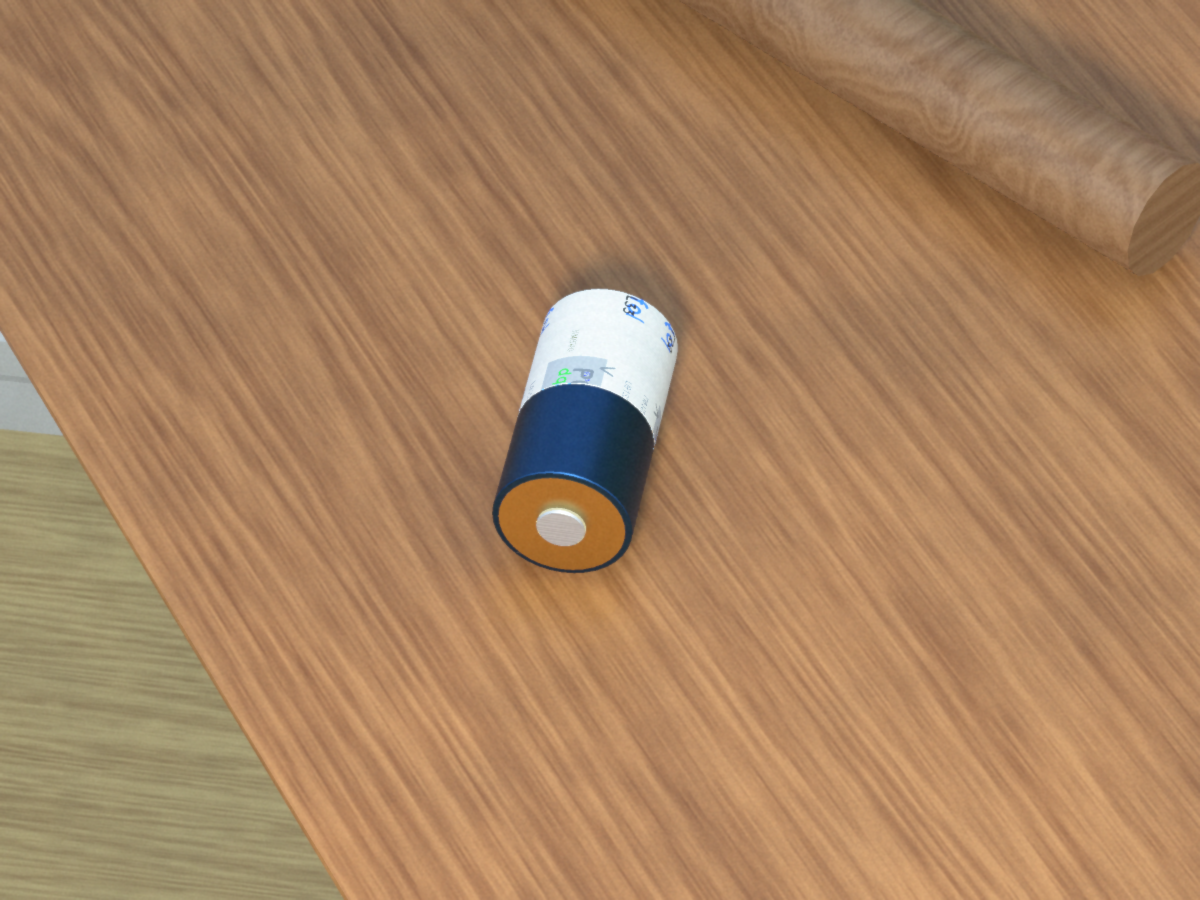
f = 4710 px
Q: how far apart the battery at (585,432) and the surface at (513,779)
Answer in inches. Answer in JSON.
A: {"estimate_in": 2.7}
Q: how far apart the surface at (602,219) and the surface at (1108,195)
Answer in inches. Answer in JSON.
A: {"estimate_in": 4.0}
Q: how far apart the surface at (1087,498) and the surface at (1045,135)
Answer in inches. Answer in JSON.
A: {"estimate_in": 3.1}
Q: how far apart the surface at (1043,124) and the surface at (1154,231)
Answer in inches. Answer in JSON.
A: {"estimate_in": 1.2}
